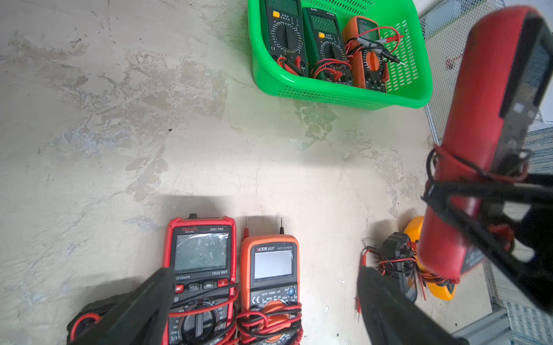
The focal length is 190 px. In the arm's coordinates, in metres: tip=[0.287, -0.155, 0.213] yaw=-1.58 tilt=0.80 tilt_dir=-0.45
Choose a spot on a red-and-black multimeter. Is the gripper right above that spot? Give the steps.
Red-and-black multimeter: at (200, 240)
Spot straight below the gripper: (216, 242)
Error right in the picture ≈ -0.019 m
Error up in the picture ≈ 0.003 m
Picture right, in the arm's axes = (cos(yaw), sin(yaw)) = (cos(-1.58), sin(-1.58)) = (-0.009, -1.000)
Picture up, in the arm's axes = (-sin(yaw), cos(yaw)) = (1.000, -0.009)
Move = error right × picture right + error up × picture up = -0.019 × (-0.009, -1.000) + 0.003 × (1.000, -0.009) = (0.003, 0.019) m
New position = tip + move = (0.287, -0.155) + (0.003, 0.019) = (0.290, -0.136) m
Distance to move = √(0.003² + 0.019²) = 0.019 m
Lined up (within 0.02 m)? 0.019 < 0.02, so yes
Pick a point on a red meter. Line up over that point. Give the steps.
Red meter: at (471, 162)
Spot straight below the gripper: (216, 242)
Error right in the picture ≈ 0.151 m
Error up in the picture ≈ 0.062 m
Picture right, in the arm's axes = (cos(yaw), sin(yaw)) = (cos(-1.58), sin(-1.58)) = (-0.009, -1.000)
Picture up, in the arm's axes = (-sin(yaw), cos(yaw)) = (1.000, -0.009)
Move = error right × picture right + error up × picture up = 0.151 × (-0.009, -1.000) + 0.062 × (1.000, -0.009) = (0.061, -0.152) m
New position = tip + move = (0.287, -0.155) + (0.061, -0.152) = (0.348, -0.307) m
Distance to move = √(0.061² + (-0.152)²) = 0.164 m
Lined up to begin with (within 0.02 m)? 0.164 ≥ 0.02, so no
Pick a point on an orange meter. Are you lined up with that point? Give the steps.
Orange meter: at (269, 321)
Spot straight below the gripper: (216, 242)
Error right in the picture ≈ 0.067 m
Error up in the picture ≈ -0.087 m
Picture right, in the arm's axes = (cos(yaw), sin(yaw)) = (cos(-1.58), sin(-1.58)) = (-0.009, -1.000)
Picture up, in the arm's axes = (-sin(yaw), cos(yaw)) = (1.000, -0.009)
Move = error right × picture right + error up × picture up = 0.067 × (-0.009, -1.000) + (-0.087) × (1.000, -0.009) = (-0.088, -0.066) m
New position = tip + move = (0.287, -0.155) + (-0.088, -0.066) = (0.199, -0.221) m
Distance to move = √((-0.088)² + (-0.066)²) = 0.110 m
Lined up (within 0.02 m)? 0.110 ≥ 0.02, so no
